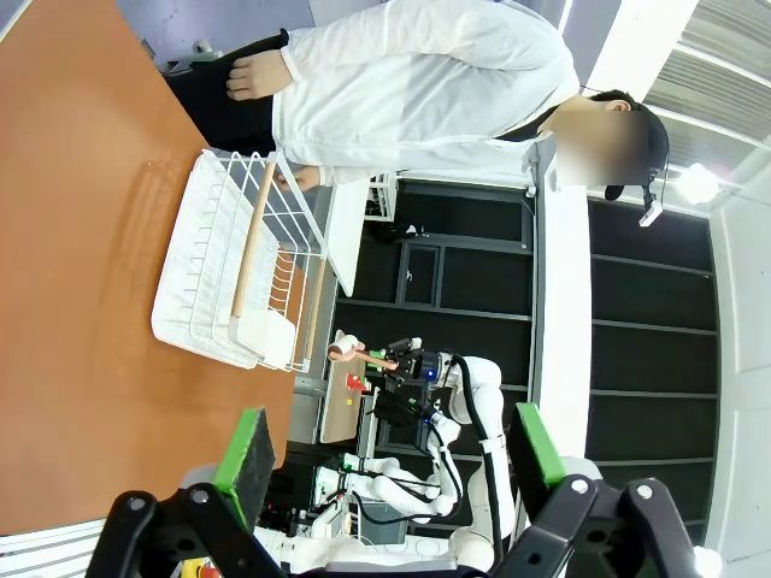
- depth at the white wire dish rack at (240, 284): 22.4 inches.
